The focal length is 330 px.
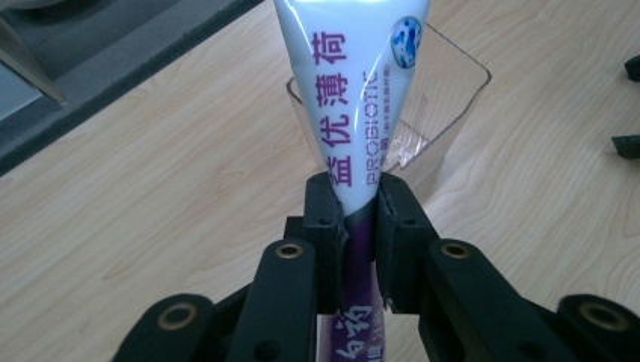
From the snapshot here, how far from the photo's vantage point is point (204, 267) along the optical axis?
0.285m

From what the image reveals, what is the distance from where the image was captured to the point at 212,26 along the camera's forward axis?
130.7cm

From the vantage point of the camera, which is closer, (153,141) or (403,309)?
(403,309)

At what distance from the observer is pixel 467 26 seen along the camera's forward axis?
377 mm

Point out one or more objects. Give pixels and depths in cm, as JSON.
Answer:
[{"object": "tube", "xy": [355, 113], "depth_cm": 8.1}, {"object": "container", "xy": [446, 97], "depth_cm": 26.1}]

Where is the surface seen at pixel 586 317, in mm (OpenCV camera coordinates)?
(46, 24, 56)

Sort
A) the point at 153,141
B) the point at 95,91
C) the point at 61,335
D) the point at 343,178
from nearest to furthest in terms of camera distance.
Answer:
the point at 343,178 < the point at 61,335 < the point at 153,141 < the point at 95,91

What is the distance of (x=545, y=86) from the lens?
1.086ft

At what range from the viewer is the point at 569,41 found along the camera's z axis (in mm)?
353

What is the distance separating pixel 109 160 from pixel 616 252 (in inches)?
18.61

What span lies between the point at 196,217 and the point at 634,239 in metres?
0.371

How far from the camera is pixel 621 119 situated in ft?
1.007

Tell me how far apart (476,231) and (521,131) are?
4.51 inches

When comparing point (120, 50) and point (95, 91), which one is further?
point (120, 50)

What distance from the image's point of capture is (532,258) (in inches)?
10.30

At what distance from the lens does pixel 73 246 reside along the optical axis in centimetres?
30.5

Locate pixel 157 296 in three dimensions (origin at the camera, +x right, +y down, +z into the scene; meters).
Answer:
(-0.138, 0.099, 0.278)
